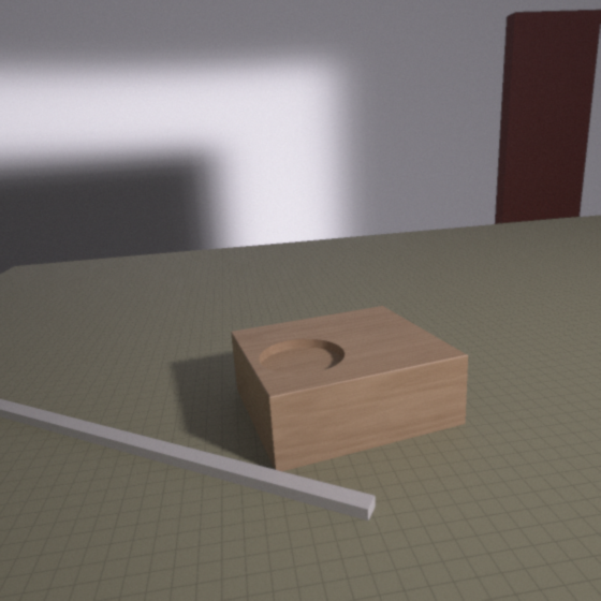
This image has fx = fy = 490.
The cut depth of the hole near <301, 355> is 0.2 inches.
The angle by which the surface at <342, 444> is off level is 90°.
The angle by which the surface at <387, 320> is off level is 0°.
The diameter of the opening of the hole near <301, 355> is 1.9 inches.
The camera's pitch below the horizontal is 17°.
